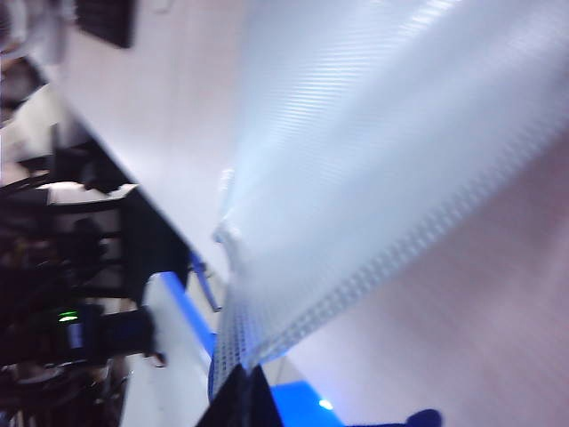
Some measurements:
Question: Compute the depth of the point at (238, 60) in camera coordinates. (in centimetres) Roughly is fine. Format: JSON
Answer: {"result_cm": 39}

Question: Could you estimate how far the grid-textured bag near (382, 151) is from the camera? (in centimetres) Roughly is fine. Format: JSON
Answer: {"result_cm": 24}

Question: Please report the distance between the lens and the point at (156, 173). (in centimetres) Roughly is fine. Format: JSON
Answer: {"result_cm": 57}

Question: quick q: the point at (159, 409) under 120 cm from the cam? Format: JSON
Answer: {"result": true}

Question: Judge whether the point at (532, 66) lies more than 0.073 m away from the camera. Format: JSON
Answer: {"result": true}

